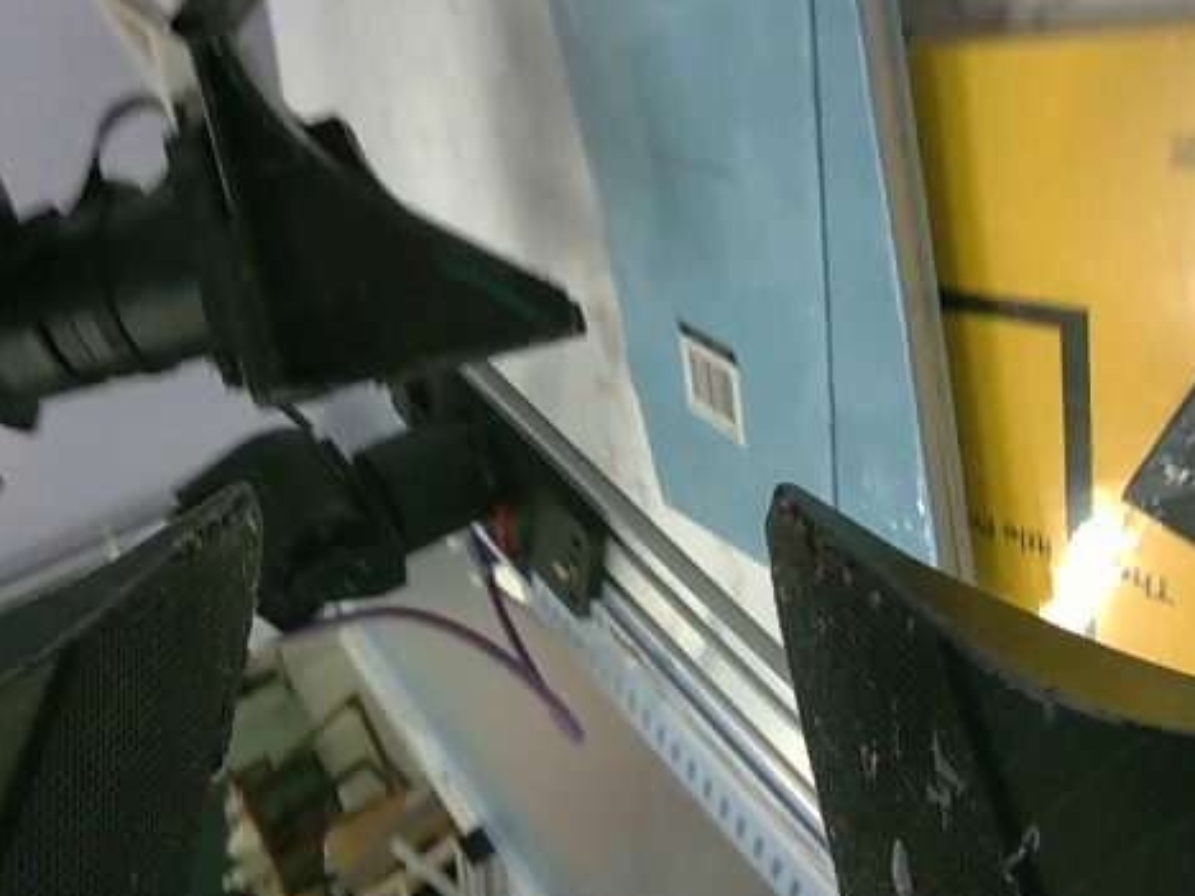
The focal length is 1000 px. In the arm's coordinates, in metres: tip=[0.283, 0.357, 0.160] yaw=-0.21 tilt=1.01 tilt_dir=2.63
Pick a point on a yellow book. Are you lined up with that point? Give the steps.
Yellow book: at (1142, 236)
Going straight down, the gripper lands at: (1037, 260)
Gap right in the picture ~ 0.018 m
Gap up in the picture ~ 0.013 m
Picture right, in the arm's axes = (cos(yaw), sin(yaw)) = (cos(-0.21), sin(-0.21)) = (0.978, -0.208)
Picture up, in the arm's axes = (-sin(yaw), cos(yaw)) = (0.208, 0.978)
Move = gap right * picture right + gap up * picture up = 0.018 * (0.978, -0.208) + 0.013 * (0.208, 0.978) = (0.020, 0.009) m
Goal = tip + move = (0.283, 0.357) + (0.020, 0.009) = (0.303, 0.366) m
Length of the move = sqrt(0.020**2 + 0.009**2) = 0.022 m
Lined up (within 0.02 m)? 0.022 >= 0.02, so no
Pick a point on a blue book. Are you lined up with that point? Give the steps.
Blue book: at (721, 185)
Going straight down, the gripper lands at: (1037, 260)
Gap right in the picture ~ -0.081 m
Gap up in the picture ~ -0.011 m (measured in the arm's xy plane; from this camera angle, the point appears above the landing spot)
Picture right, in the arm's axes = (cos(yaw), sin(yaw)) = (cos(-0.21), sin(-0.21)) = (0.978, -0.208)
Picture up, in the arm's axes = (-sin(yaw), cos(yaw)) = (0.208, 0.978)
Move = gap right * picture right + gap up * picture up = -0.081 * (0.978, -0.208) + (-0.011) * (0.208, 0.978) = (-0.082, 0.006) m
Goal = tip + move = (0.283, 0.357) + (-0.082, 0.006) = (0.201, 0.363) m
Length of the move = sqrt((-0.082)**2 + 0.006**2) = 0.082 m
Lined up (within 0.02 m)? 0.082 >= 0.02, so no
